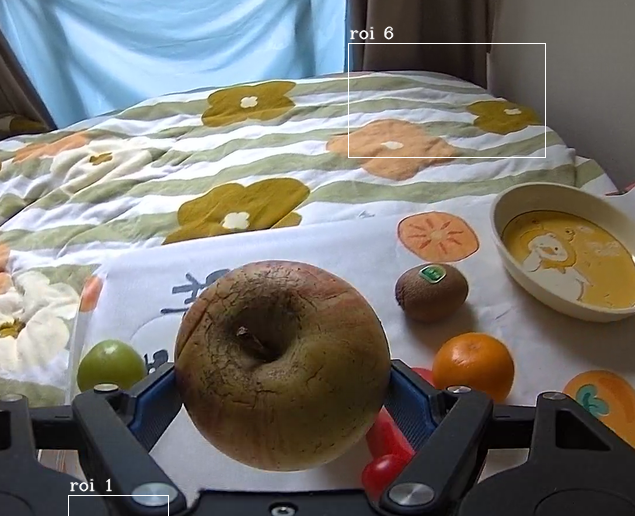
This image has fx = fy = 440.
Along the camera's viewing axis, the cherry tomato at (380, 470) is 0.231 m out.
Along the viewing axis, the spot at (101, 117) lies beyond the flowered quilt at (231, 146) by 0.188 m.
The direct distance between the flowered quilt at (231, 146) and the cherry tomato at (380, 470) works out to 0.907 m.
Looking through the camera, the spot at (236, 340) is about 0.124 m away.
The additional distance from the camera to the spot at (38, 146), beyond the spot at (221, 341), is 0.922 m.
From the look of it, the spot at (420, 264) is 0.405 m from the camera.
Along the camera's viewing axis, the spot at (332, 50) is 1.576 m out.
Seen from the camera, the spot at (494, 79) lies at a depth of 1.453 m.
